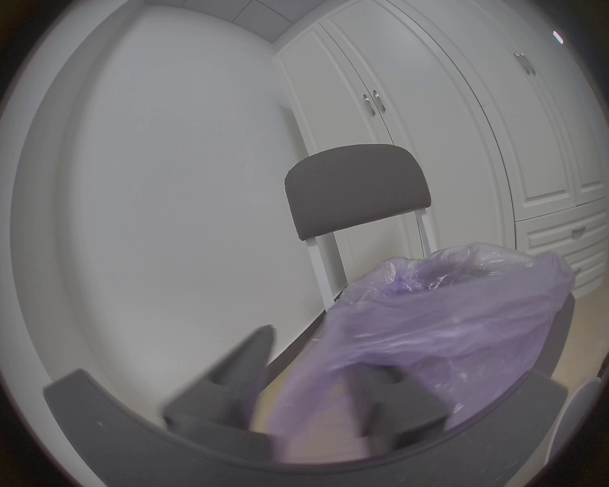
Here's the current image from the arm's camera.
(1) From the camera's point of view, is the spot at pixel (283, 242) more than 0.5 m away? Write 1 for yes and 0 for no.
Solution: 1
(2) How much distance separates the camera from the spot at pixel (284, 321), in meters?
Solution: 0.766 m.
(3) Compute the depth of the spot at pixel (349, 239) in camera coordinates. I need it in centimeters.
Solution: 78.8 cm.
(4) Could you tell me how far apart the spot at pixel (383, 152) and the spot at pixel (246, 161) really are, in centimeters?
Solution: 65.9 cm.
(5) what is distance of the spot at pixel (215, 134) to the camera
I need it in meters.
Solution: 0.642 m.
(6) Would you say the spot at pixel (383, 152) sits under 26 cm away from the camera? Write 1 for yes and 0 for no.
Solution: 0
